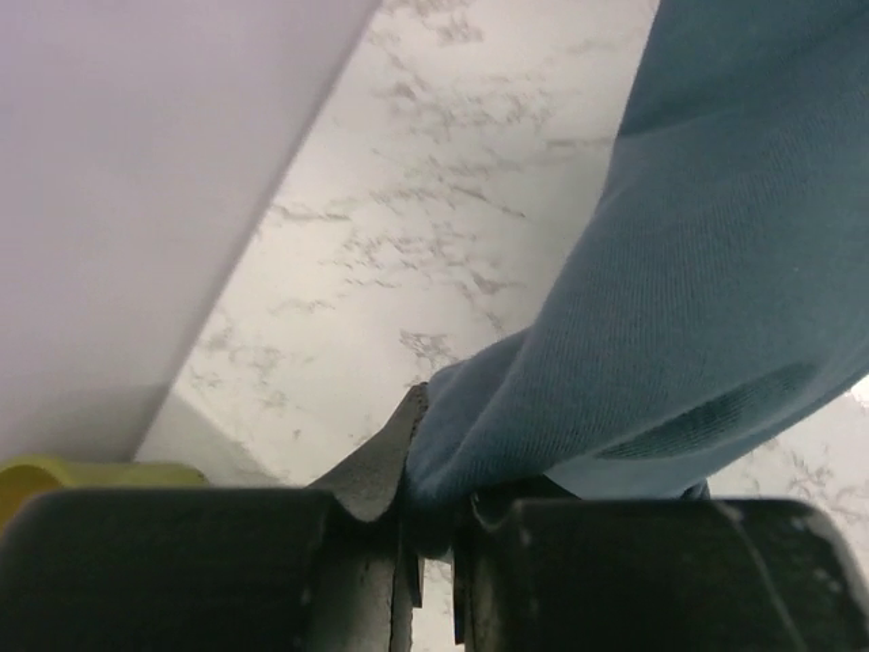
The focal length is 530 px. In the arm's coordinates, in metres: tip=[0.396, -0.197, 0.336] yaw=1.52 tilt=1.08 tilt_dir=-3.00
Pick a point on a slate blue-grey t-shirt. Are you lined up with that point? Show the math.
Slate blue-grey t-shirt: at (646, 374)
Spot straight below the gripper: (575, 410)
Offset right in the image ≈ 0.055 m
Offset up in the image ≈ 0.001 m
Image right, in the arm's axes = (cos(yaw), sin(yaw)) = (cos(1.52), sin(1.52)) = (0.051, 0.999)
Image up, in the arm's axes = (-sin(yaw), cos(yaw)) = (-0.999, 0.051)
Move = offset right × image right + offset up × image up = 0.055 × (0.051, 0.999) + 0.001 × (-0.999, 0.051) = (0.002, 0.055) m
Goal = tip + move = (0.396, -0.197) + (0.002, 0.055) = (0.398, -0.142) m
Length of the move = √(0.002² + 0.055²) = 0.055 m
Lined up (within 0.02 m)? 0.055 ≥ 0.02, so no
